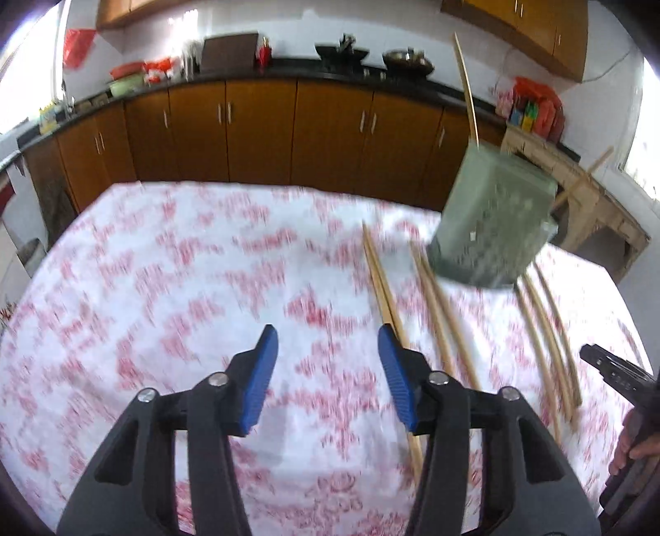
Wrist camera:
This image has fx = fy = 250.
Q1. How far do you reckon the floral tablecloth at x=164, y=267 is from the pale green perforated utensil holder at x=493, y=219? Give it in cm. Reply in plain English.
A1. About 32.3 cm.

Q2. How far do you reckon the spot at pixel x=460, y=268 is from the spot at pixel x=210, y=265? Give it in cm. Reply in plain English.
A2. About 25.8 cm.

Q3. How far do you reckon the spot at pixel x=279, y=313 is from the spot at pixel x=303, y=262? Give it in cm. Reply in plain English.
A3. About 6.5 cm.

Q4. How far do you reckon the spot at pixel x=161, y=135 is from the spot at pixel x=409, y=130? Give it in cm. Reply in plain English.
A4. About 142.3 cm.

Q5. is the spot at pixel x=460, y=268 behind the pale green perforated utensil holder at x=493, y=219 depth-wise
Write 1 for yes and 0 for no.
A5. 1

